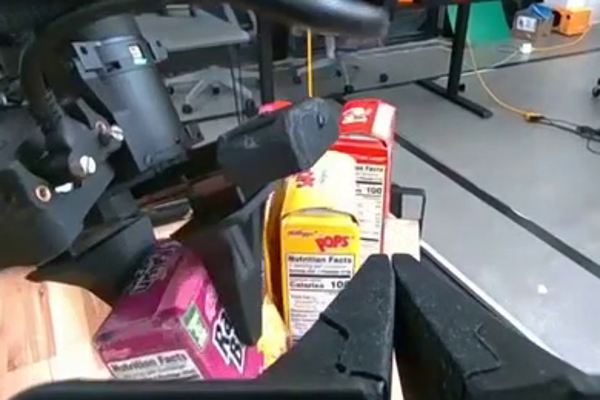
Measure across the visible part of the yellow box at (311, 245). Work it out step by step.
Physical size ≈ 4.1 cm
Opposite edges: (280, 245), (359, 245)
Size in pixels = 359 − 280 = 79 px
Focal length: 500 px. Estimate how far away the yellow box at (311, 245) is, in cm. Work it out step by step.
Distance from the camera = focal length × physical size / size in pixels = 500 × 4.1 / 79 = 25.9 cm
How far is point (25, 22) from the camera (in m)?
0.170
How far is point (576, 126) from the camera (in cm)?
309.1
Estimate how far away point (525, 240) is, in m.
2.126
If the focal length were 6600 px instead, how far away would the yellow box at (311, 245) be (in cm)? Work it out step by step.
Distance from the camera = focal length × physical size / size in pixels = 6600 × 4.1 / 79 = 342.5 cm
